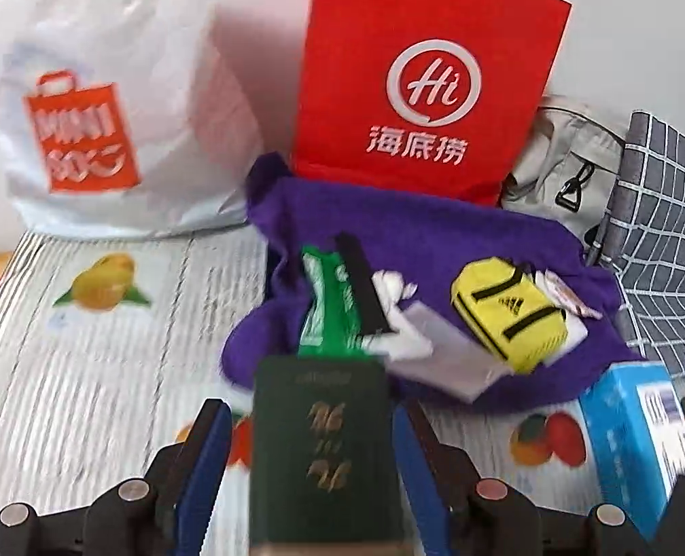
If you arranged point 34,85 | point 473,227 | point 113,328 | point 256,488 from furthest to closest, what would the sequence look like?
point 473,227 > point 113,328 > point 34,85 > point 256,488

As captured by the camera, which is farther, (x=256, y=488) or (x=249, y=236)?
(x=249, y=236)

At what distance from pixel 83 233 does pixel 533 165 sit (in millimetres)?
476

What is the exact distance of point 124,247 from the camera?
1.128 feet

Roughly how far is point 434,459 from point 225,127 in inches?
11.67

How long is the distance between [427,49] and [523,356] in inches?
10.15

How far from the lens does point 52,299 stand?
0.957 feet

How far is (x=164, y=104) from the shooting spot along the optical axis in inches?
9.41

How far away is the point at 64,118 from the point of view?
8.91 inches

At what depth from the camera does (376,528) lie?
17.9 cm

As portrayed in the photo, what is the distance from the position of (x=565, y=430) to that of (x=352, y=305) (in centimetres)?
21.6

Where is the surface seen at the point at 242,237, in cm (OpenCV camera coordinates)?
(-9.2, -3.8, 38.1)

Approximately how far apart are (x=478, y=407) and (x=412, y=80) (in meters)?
0.27

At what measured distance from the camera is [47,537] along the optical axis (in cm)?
5.6

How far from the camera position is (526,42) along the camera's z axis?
0.997 ft

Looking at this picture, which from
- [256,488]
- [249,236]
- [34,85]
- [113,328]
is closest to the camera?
[256,488]

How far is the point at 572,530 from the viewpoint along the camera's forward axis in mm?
66

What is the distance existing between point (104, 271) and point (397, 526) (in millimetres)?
303

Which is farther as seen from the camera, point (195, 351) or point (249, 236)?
point (249, 236)

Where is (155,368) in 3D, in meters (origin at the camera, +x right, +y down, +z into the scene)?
(-0.135, 0.065, 0.277)

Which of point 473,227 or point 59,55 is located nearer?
point 59,55

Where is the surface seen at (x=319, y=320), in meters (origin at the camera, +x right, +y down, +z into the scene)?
(-0.017, 0.031, 0.305)

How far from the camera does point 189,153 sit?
0.926ft
